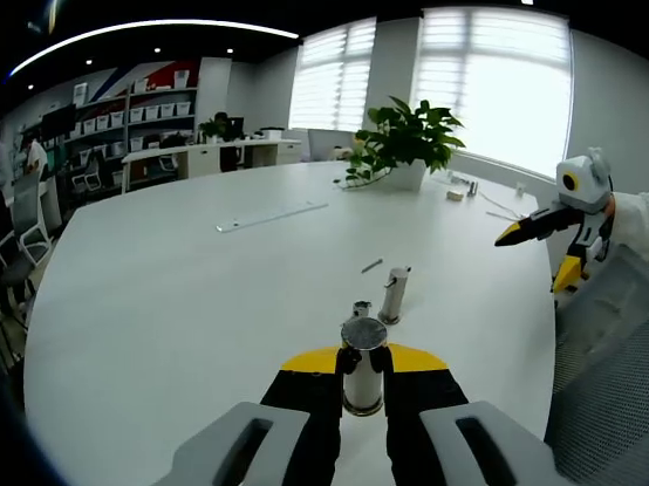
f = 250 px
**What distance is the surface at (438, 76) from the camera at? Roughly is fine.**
1992 millimeters

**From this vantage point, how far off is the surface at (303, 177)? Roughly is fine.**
970 millimeters

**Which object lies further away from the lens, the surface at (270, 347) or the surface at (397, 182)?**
the surface at (397, 182)

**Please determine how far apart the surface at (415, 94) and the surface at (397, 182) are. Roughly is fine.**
2075 millimeters

